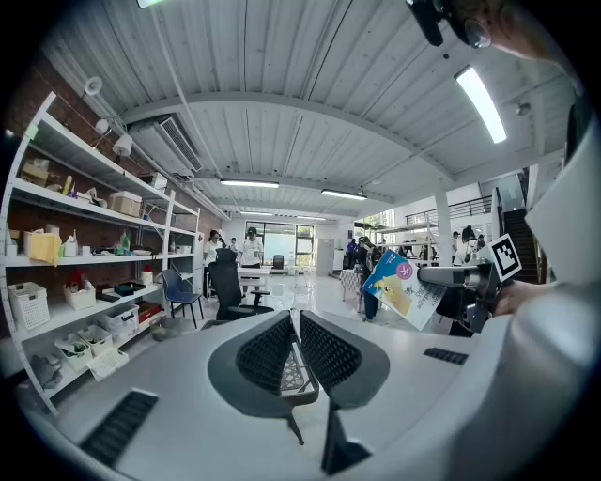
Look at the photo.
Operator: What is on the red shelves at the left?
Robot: The shelves are white, holding baskets, boxes and other items.
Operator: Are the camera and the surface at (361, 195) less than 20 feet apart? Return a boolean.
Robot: true
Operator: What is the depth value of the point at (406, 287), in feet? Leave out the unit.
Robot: 0.6
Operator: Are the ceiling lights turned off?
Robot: No, they are lit.
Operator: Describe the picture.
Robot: A fisheye view of a bright indoor workspace with storage shelves on the left, chairs and people in the background, and a gripper with a black-and-white marker near a colorful package on the right.
